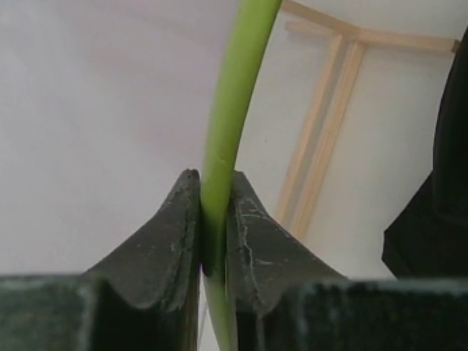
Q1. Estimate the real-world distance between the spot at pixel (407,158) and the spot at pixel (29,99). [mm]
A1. They're about 453 mm apart.

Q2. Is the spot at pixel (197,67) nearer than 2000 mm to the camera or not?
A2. Yes

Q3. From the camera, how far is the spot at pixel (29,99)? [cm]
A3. About 64.6 cm from the camera.

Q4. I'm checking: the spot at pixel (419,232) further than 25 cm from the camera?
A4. Yes

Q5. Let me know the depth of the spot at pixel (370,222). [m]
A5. Somewhere near 0.520 m.

